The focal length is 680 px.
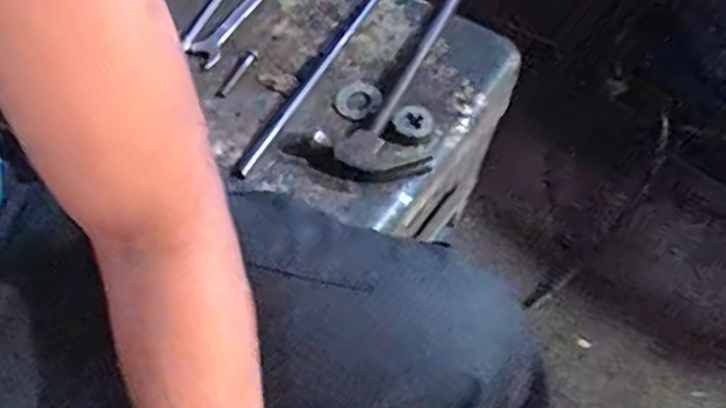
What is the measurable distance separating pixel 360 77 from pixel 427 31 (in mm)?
85

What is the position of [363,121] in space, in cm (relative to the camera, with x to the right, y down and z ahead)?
(-0.1, -7.7, 63.9)

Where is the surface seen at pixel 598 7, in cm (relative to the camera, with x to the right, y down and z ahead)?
(47.0, -39.5, 141.3)

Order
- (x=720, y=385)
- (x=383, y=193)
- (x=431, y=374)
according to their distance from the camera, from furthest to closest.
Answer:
1. (x=720, y=385)
2. (x=383, y=193)
3. (x=431, y=374)

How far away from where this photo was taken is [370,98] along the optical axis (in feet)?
2.146

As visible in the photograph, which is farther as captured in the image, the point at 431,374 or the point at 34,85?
the point at 431,374

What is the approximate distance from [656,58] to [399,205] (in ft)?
2.885

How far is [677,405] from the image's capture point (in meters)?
0.904

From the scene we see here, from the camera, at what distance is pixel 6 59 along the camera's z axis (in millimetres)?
246

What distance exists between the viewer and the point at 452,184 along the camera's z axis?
0.689 metres

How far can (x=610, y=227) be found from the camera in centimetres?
104.9

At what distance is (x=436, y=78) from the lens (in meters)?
0.667

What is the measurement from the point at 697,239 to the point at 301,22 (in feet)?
2.224

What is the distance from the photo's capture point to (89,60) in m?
0.258

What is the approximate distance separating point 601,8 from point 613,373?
80.6cm

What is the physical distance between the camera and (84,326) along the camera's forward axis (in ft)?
1.376

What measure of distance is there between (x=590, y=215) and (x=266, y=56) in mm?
597

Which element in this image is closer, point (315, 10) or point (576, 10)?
point (315, 10)

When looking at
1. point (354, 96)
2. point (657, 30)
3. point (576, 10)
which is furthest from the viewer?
point (576, 10)

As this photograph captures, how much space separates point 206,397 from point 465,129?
0.384 metres

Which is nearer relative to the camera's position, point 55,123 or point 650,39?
point 55,123

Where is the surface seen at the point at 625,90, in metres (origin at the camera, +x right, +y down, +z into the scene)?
(0.455, -0.198, 1.227)

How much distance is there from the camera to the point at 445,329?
398mm
